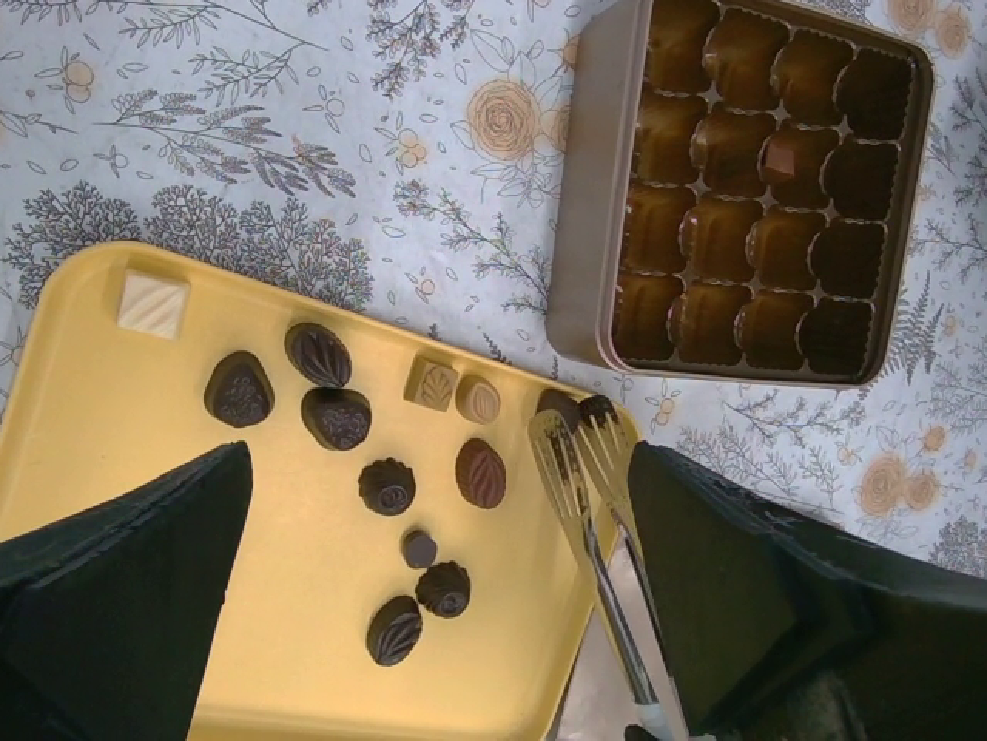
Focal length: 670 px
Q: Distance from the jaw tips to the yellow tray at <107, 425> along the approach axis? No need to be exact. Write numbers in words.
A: Nine centimetres.
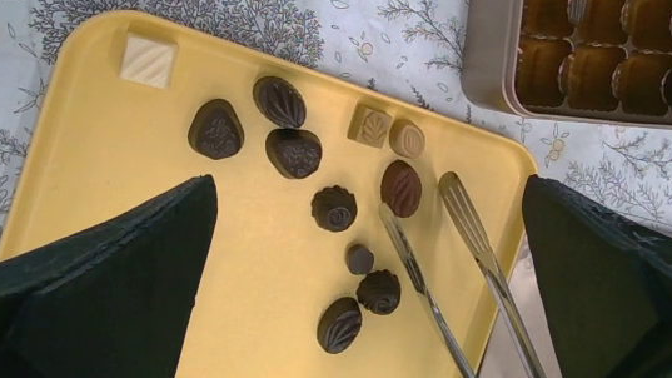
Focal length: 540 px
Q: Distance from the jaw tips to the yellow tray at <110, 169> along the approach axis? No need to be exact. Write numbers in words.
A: Nine centimetres.
